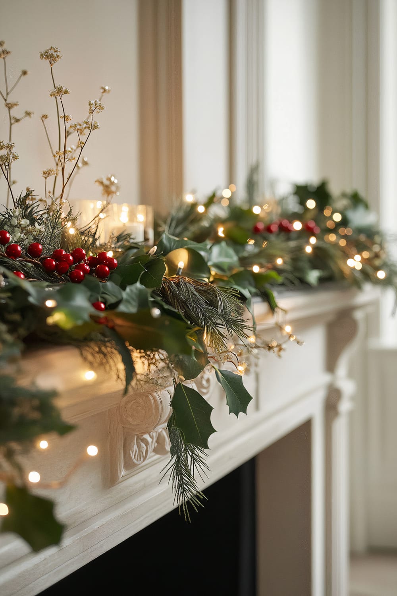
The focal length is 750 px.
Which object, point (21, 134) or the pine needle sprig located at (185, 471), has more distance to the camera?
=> point (21, 134)
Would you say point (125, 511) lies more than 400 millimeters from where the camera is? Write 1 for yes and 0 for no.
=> 1
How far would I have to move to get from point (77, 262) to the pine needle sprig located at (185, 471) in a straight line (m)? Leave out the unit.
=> 0.218
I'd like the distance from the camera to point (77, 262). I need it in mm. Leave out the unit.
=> 686
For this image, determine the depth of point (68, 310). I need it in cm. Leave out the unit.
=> 54.8
